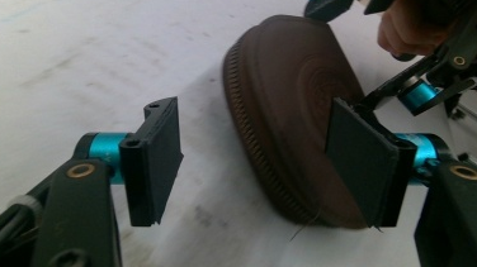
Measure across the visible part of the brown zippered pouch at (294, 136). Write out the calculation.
True span: about 10.7 cm
Edges: (292, 16), (296, 221)
Span in the image = sqrt((296 - 292)^2 + (221 - 16)^2) = 205 px
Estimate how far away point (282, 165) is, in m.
0.116
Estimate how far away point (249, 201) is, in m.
0.131
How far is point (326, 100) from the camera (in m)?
0.136
